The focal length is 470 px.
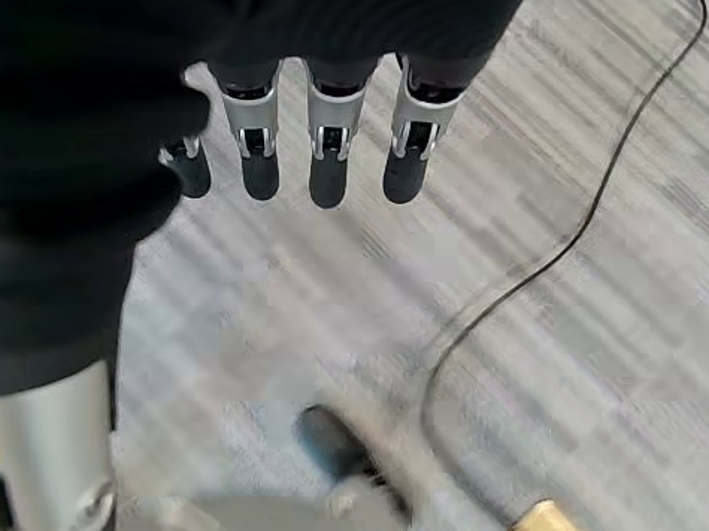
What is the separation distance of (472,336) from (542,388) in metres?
0.102

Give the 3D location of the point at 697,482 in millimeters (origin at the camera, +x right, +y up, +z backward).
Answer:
(399, -257, -590)

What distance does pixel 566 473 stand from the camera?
22.83 inches

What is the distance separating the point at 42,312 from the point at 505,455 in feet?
2.018

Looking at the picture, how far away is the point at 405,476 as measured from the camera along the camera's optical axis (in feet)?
1.838

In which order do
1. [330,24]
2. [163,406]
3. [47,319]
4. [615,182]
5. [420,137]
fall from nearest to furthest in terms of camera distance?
[47,319]
[330,24]
[420,137]
[163,406]
[615,182]

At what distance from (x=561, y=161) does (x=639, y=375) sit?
0.928 ft

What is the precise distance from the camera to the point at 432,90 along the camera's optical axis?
135 mm

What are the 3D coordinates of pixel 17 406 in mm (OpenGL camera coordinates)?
(-36, -15, -45)

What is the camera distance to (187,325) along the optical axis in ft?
1.873

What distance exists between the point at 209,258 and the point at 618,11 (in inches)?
25.50

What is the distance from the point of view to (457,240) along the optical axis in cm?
63.2

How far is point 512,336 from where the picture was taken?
2.005 feet

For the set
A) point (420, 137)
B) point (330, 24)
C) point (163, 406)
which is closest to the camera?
point (330, 24)

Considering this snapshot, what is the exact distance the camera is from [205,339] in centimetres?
56.9

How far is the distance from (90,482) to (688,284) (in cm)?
73.4

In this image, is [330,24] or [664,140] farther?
[664,140]

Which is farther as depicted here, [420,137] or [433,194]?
[433,194]

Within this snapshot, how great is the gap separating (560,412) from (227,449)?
0.404 meters

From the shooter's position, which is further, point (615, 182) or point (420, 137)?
point (615, 182)

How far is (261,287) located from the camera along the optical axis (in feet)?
1.940

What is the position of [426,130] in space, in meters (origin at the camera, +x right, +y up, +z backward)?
(0.021, 0.042, -0.155)

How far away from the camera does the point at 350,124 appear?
0.562 ft
